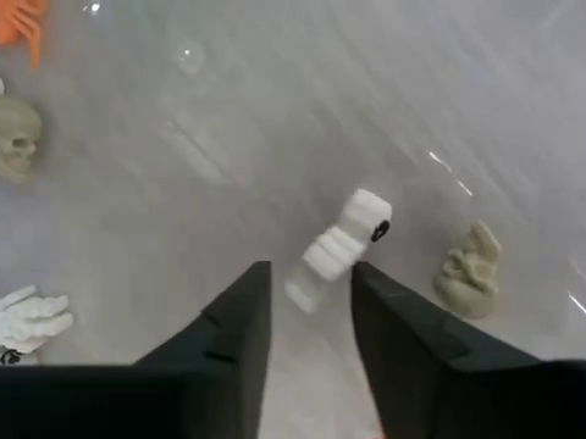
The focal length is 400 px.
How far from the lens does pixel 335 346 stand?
0.118 metres

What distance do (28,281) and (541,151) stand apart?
15.8 centimetres

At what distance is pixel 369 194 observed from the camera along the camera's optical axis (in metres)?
0.106

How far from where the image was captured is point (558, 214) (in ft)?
0.342

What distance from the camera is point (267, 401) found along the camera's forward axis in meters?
0.124

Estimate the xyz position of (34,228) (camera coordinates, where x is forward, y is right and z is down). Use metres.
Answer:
(0.124, -0.083, 0.003)

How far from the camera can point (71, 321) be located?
127 millimetres

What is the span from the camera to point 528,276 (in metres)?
0.108

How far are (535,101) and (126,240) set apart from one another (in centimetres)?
12.0

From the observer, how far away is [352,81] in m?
0.105

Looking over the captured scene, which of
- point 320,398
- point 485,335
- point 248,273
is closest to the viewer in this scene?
point 485,335

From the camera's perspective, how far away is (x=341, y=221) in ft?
0.345

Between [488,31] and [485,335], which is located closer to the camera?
[485,335]

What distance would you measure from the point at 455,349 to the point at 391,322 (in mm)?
16

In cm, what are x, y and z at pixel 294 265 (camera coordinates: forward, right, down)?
(11.5, 0.0, 1.3)

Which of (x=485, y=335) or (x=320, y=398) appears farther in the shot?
(x=320, y=398)

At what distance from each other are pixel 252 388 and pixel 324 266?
1.63 inches

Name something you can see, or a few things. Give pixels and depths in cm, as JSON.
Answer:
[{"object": "little white ghost", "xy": [340, 248], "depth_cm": 10.2}, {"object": "orange spider", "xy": [14, 18], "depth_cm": 11.2}, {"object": "tan skull", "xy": [470, 271], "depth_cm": 10.2}]
